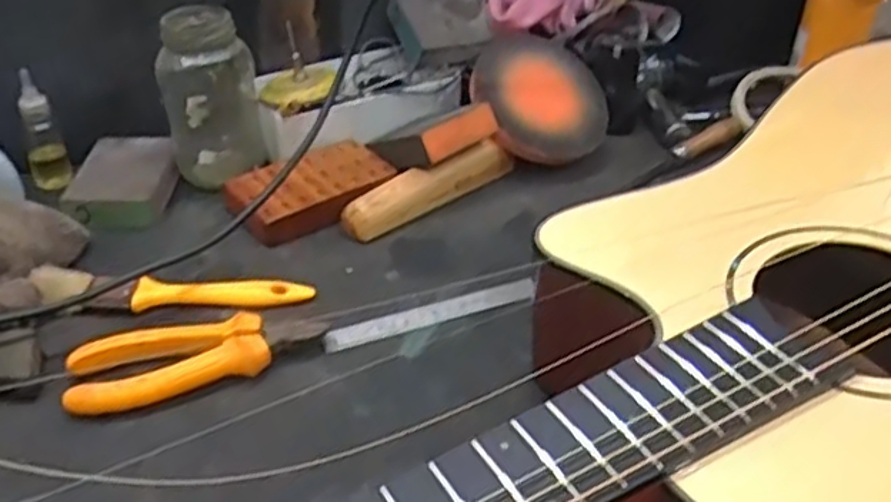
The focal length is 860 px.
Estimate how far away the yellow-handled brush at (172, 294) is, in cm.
58.2
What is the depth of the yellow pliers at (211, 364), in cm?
52.5
